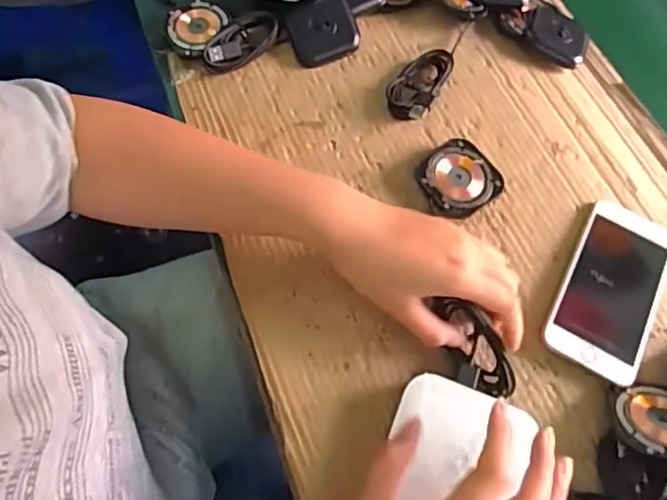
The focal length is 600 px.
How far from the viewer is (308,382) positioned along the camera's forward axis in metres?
0.423

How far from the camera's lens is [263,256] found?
45.0cm

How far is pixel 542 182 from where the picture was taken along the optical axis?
49.4 cm

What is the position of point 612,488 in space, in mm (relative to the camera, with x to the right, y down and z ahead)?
(174, 148, 395)

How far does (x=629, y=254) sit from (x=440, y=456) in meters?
0.217

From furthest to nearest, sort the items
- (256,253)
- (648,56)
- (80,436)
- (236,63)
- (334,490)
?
(648,56)
(236,63)
(256,253)
(334,490)
(80,436)

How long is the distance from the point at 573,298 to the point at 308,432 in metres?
0.212

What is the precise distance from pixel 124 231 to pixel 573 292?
2.916 ft

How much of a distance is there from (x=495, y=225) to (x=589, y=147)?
0.118m

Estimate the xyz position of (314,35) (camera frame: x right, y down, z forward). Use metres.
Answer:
(-0.017, -0.190, 0.518)

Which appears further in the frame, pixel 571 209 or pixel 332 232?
pixel 571 209

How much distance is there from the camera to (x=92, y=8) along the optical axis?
916 millimetres

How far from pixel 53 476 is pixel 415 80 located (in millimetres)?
394

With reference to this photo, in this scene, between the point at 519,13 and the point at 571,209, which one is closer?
the point at 571,209

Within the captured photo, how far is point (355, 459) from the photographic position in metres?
0.403

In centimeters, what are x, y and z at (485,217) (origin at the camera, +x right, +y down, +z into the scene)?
(11.9, -2.6, 47.6)

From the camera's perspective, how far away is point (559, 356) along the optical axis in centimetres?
43.4

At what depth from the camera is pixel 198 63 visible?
0.515 m

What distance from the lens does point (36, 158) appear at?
1.179ft

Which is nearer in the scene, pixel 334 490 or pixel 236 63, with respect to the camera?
pixel 334 490

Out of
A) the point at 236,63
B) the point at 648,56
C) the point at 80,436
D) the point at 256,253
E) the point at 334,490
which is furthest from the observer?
the point at 648,56

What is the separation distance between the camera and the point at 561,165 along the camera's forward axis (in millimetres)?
500

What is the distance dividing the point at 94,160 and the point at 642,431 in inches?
15.76
